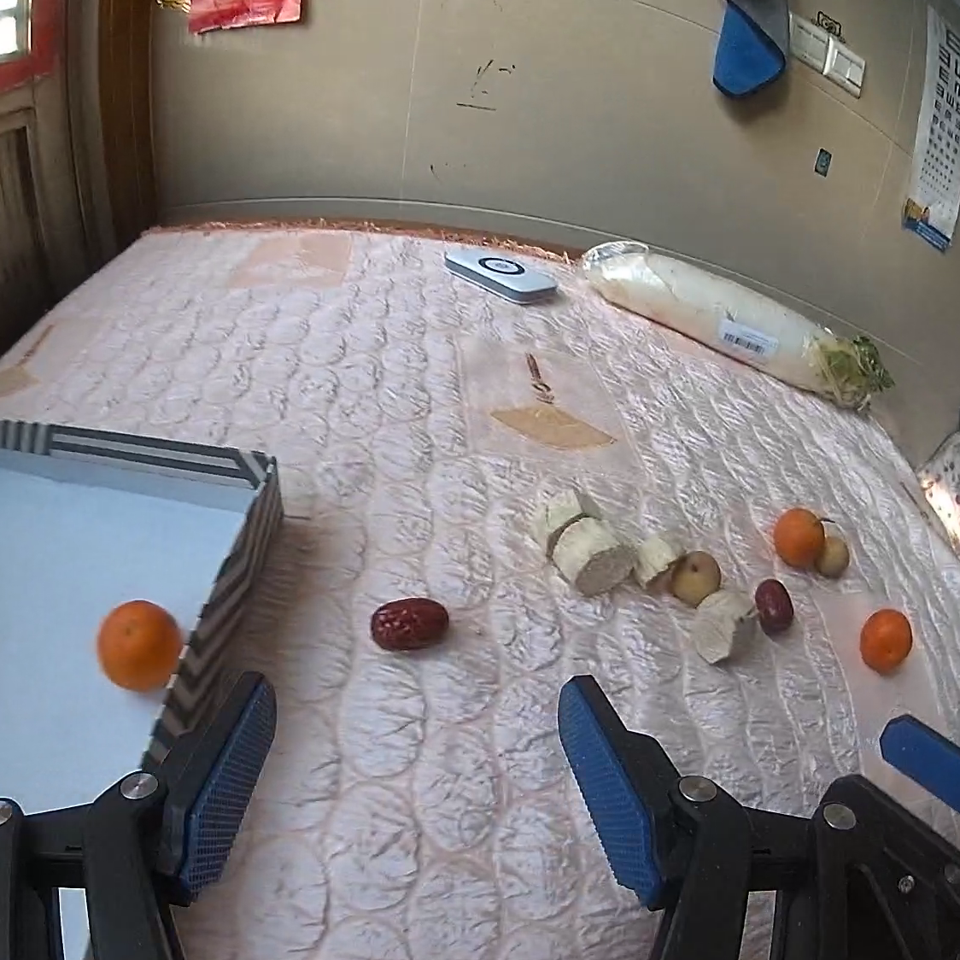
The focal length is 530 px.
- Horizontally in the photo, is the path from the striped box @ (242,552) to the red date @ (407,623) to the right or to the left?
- right
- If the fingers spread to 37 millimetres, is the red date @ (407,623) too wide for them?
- no
